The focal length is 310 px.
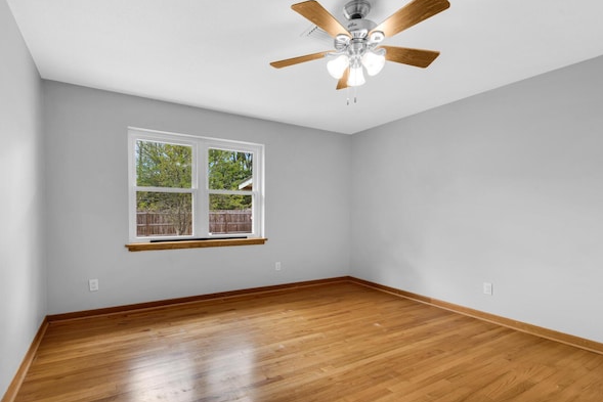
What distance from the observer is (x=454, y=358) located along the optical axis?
2.47 m

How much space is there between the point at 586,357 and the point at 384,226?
2.49 metres

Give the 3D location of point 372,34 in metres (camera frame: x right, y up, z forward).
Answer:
(0.42, 1.00, 1.86)

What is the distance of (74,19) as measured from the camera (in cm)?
205

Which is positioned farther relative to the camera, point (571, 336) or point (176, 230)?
point (176, 230)

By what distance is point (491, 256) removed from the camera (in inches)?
132

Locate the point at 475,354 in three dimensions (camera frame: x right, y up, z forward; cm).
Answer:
(142, -125, 255)

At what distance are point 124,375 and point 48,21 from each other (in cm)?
249

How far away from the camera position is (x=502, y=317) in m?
3.23

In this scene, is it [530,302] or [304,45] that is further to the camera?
[530,302]

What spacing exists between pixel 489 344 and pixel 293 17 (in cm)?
309

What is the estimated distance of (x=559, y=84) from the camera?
287cm

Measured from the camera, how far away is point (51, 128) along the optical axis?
121 inches

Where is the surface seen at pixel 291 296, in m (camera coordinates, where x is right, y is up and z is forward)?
(-0.14, -1.30, 4.22)

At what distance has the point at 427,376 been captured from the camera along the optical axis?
86.3 inches

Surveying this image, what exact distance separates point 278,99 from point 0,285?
2897 millimetres

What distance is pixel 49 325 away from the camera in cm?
298

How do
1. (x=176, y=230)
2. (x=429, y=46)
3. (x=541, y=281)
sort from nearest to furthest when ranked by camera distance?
(x=429, y=46)
(x=541, y=281)
(x=176, y=230)

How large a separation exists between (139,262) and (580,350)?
4.31 meters

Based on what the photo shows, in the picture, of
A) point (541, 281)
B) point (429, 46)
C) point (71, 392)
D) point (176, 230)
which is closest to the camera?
point (71, 392)

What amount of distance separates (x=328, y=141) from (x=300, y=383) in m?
3.70

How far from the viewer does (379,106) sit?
12.7ft

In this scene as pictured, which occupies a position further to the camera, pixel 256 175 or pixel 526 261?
pixel 256 175
